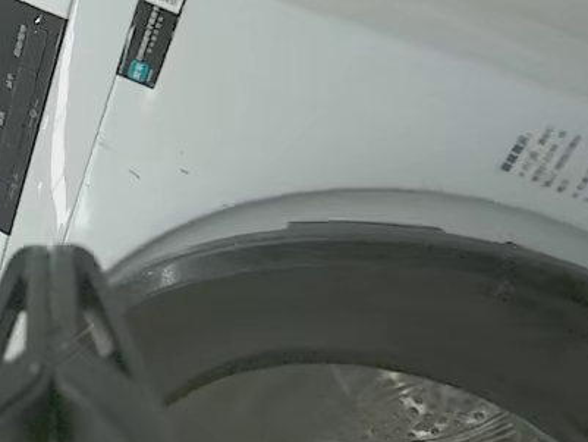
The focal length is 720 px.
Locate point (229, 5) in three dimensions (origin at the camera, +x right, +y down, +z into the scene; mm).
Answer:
(-35, -118, 408)

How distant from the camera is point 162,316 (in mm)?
411

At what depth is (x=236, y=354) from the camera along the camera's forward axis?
436 mm

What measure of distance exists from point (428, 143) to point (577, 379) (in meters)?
0.13

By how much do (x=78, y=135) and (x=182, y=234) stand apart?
3.55 inches

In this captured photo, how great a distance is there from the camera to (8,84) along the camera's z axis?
44.5 cm

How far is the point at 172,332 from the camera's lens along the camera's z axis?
0.42 metres

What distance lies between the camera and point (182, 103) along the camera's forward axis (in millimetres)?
430

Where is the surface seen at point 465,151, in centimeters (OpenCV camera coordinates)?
(8.4, -3.6, 42.9)

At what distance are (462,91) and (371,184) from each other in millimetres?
65

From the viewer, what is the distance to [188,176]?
44.5 centimetres

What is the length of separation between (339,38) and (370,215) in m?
0.10

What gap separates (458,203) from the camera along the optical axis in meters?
0.44

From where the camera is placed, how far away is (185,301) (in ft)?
1.32

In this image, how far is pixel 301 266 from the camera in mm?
379

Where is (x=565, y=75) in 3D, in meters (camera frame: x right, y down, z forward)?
(0.137, -0.077, 0.454)
